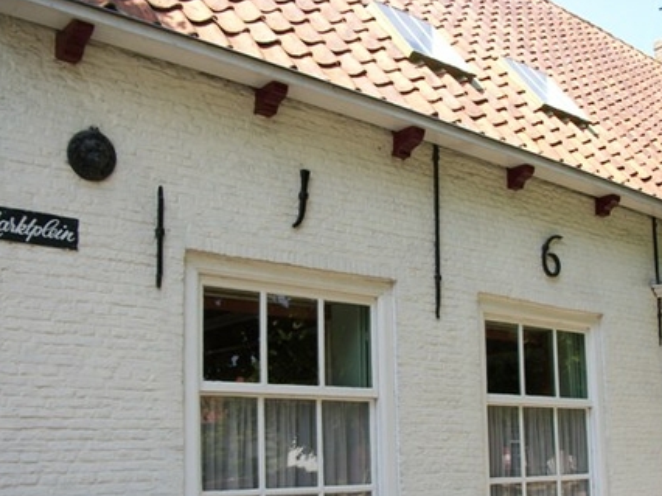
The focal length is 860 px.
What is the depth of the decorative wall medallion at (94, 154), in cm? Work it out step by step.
Endpoints: (91, 126), (91, 182)
Real span ~ 28.3 cm
Span in the image = 182 - 126 = 56 px
Depth = focal length * real span / span in the image = 860 * 28.3 / 56 = 434.6 cm
